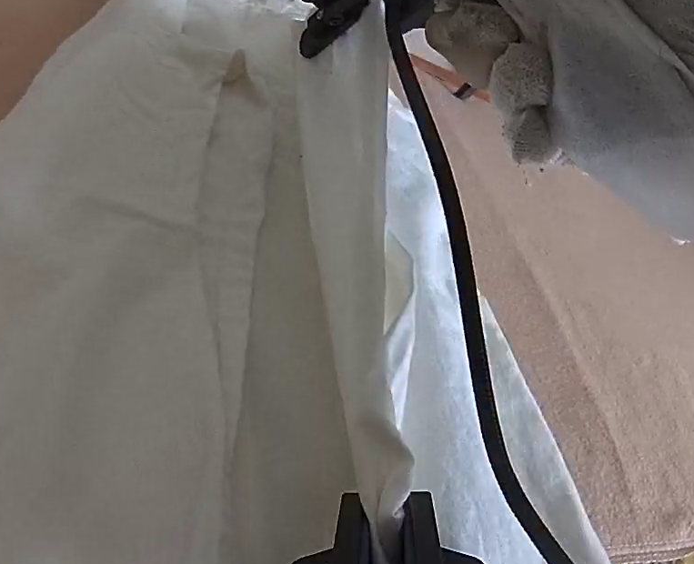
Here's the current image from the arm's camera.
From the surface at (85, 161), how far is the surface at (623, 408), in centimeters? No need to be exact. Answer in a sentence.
In the real scene, the surface at (85, 161) and the surface at (623, 408) are separated by 29 centimeters, point to point.
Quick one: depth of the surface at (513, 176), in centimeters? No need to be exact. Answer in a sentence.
The z-distance from the camera to the surface at (513, 176) is 44 centimeters.
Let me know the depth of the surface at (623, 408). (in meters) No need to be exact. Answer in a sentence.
From where the picture was taken, the surface at (623, 408) is about 0.26 meters away.
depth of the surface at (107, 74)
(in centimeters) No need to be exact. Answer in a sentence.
From the viewpoint of this photo, the surface at (107, 74) is 28 centimeters away.
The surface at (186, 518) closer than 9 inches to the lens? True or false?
True
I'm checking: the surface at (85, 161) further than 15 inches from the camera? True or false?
False
